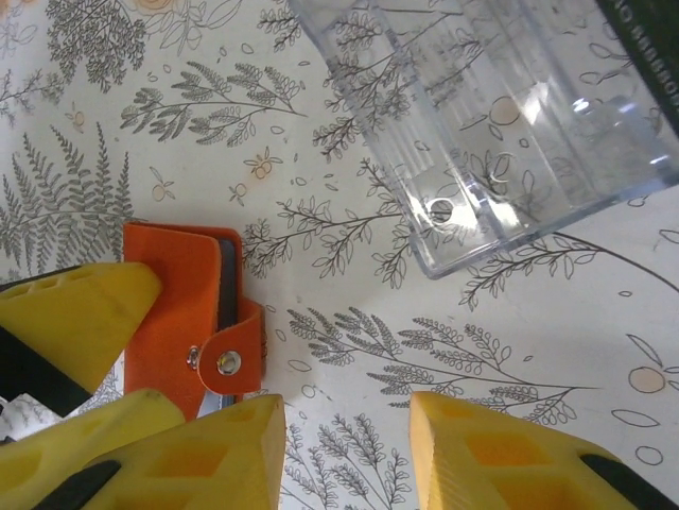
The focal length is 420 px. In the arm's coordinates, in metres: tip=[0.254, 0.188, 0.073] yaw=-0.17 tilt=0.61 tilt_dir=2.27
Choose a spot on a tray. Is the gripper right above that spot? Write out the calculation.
Tray: pixel (489, 137)
Where the gripper would land: (427, 343)
Error right in the picture ~ 0.022 m
Error up in the picture ~ 0.069 m
Picture right, in the arm's axes = (cos(yaw), sin(yaw)) = (cos(-0.17), sin(-0.17)) = (0.986, -0.169)
Picture up, in the arm's axes = (-sin(yaw), cos(yaw)) = (0.169, 0.986)
Move = error right * picture right + error up * picture up = 0.022 * (0.986, -0.169) + 0.069 * (0.169, 0.986) = (0.033, 0.064) m
Target = tip + move = (0.254, 0.188) + (0.033, 0.064) = (0.287, 0.252) m
Distance to move = sqrt(0.033**2 + 0.064**2) = 0.072 m
Lined up (within 0.02 m)? 0.072 >= 0.02, so no
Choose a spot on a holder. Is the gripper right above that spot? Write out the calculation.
Holder: pixel (171, 287)
Where the gripper would land: (427, 343)
Error right in the picture ~ -0.112 m
Error up in the picture ~ 0.016 m
Picture right, in the arm's axes = (cos(yaw), sin(yaw)) = (cos(-0.17), sin(-0.17)) = (0.986, -0.169)
Picture up, in the arm's axes = (-sin(yaw), cos(yaw)) = (0.169, 0.986)
Move = error right * picture right + error up * picture up = -0.112 * (0.986, -0.169) + 0.016 * (0.169, 0.986) = (-0.108, 0.035) m
Target = tip + move = (0.254, 0.188) + (-0.108, 0.035) = (0.146, 0.223) m
Distance to move = sqrt((-0.108)**2 + 0.035**2) = 0.114 m
Lined up (within 0.02 m)? 0.114 >= 0.02, so no
